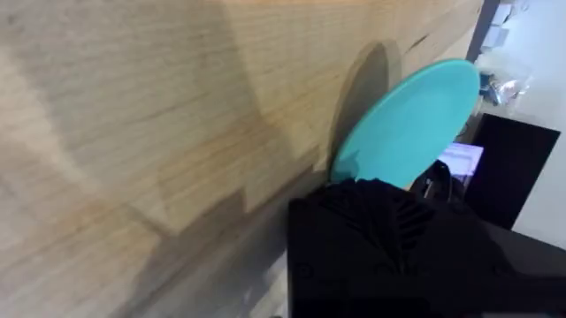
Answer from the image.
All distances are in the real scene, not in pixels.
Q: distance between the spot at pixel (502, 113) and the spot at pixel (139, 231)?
~89.0 inches

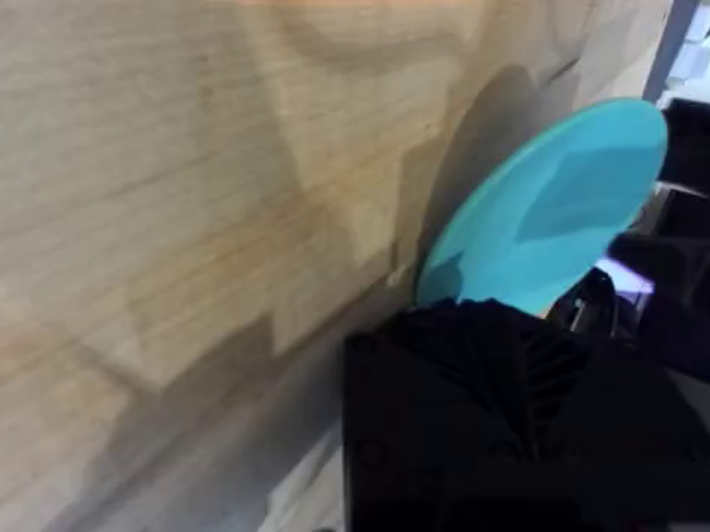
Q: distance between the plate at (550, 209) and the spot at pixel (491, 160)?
~1.2 inches

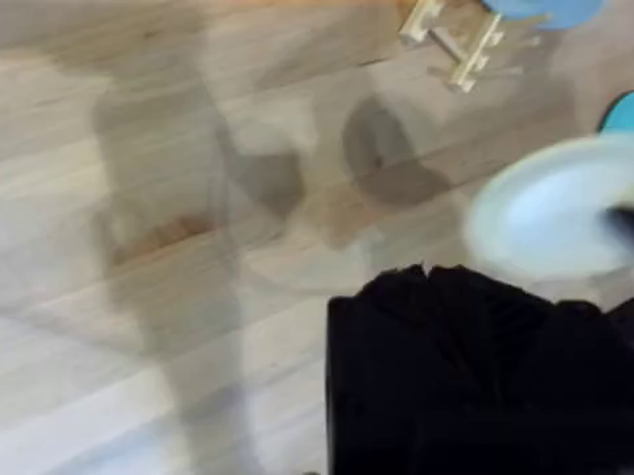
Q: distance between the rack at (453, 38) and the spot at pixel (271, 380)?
~13.7 inches

